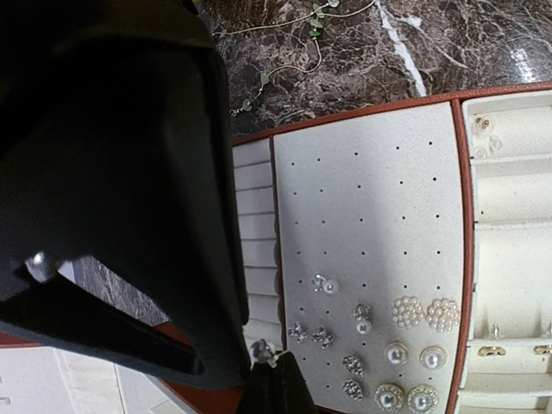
Of the surface at 397,272 and the surface at 197,324, the one sitting further away is the surface at 397,272.
In camera coordinates, the surface at 271,280 has a depth of 15 cm.
Subtracting the depth of the surface at 459,228 from that of the surface at 354,268 gives 3 cm.
The range from the camera to the surface at 169,392 is 16 cm.
The range from the camera to the surface at 263,53 is 18 cm.
The segment joining the surface at 197,324 and the surface at 263,53 has a length of 18 cm.
A straight line from the surface at 459,228 to the surface at 397,272 would be 3 cm long.
